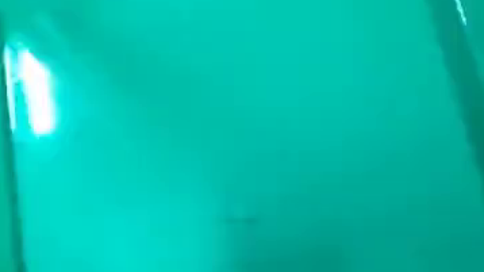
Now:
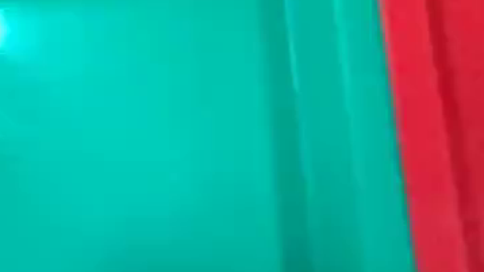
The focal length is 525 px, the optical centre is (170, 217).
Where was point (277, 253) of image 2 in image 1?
[454, 113]
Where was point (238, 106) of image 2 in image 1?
out of view
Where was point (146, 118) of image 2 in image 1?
[310, 26]
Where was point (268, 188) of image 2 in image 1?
[434, 61]
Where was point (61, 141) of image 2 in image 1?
[239, 60]
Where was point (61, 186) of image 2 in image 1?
[246, 95]
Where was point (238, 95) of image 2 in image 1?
out of view
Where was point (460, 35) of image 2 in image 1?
out of view
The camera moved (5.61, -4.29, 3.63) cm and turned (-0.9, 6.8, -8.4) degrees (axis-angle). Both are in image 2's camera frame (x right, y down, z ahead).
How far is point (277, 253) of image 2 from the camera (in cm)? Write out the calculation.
Same point in image 1: (454, 113)
Lens distortion: small
Corrected for the turn = (454, 113) rotated by (0.9, -6.8, 8.4) degrees = (391, 146)
Parallax in x = 391 - 277 = 114 px
Pixels from centre = 391 - 170 = 221 px
Depth = (focal length · move right - pixels from centre · move ahead) / parallax = (525 · 5.61 - 221 · 3.63) / 114 = (2945.25 - 802.23) / 114 = 2143.02 / 114 = 18.8 cm
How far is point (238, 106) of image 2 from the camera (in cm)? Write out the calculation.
Same point in image 1: out of view, so can't triangulate
Estimated depth ≈ 19.8 cm
